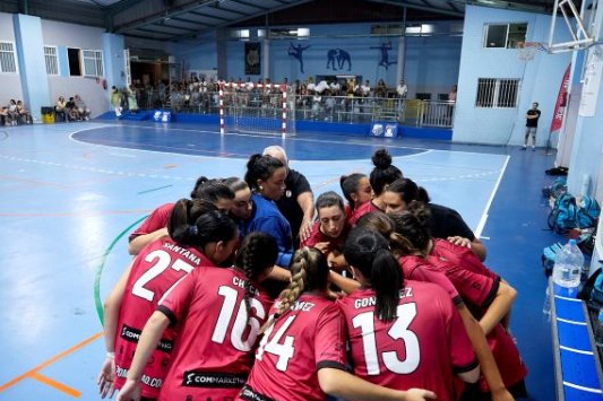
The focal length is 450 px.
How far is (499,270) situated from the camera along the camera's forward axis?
6390 mm

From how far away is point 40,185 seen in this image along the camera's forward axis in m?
11.1

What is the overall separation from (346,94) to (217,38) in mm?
13295

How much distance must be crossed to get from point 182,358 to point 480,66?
22098mm

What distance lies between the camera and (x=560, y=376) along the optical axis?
3369 millimetres

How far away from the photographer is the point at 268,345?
2.11 m

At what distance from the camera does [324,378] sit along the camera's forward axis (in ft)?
6.16

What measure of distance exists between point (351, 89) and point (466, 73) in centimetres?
653

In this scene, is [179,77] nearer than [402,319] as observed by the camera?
No

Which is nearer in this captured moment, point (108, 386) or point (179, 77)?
point (108, 386)

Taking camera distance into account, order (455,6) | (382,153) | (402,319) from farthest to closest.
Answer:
1. (455,6)
2. (382,153)
3. (402,319)

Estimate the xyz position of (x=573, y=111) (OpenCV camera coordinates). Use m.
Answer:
(7.98, -2.62, 13.27)

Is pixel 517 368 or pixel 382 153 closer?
pixel 517 368

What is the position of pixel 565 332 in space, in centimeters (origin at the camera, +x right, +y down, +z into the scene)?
(240, 121, 408)

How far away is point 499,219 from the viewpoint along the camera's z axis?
29.2 feet

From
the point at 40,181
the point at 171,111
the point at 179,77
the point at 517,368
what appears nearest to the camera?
the point at 517,368

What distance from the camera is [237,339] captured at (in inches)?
90.1

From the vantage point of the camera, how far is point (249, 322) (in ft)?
7.62

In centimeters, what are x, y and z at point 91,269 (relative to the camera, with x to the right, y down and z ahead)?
(-290, 95, 623)

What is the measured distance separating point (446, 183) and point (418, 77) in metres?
18.6

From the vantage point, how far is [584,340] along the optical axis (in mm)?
3940

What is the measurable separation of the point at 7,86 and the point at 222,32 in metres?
14.9

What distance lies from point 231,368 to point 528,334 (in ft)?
12.3
